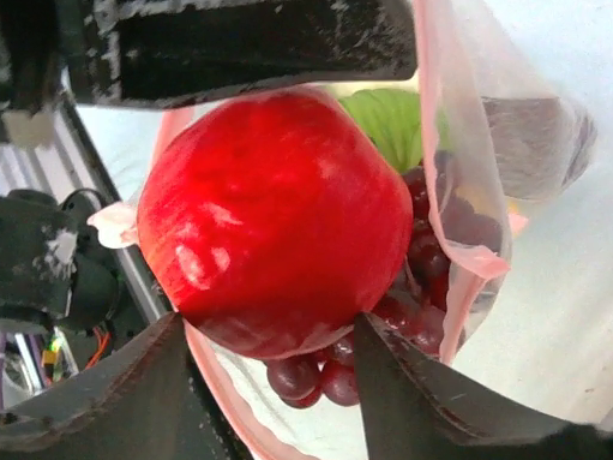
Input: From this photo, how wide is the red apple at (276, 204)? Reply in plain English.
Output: I'd estimate 6.8 cm.
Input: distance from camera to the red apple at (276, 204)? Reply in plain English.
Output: Roughly 12.4 cm.
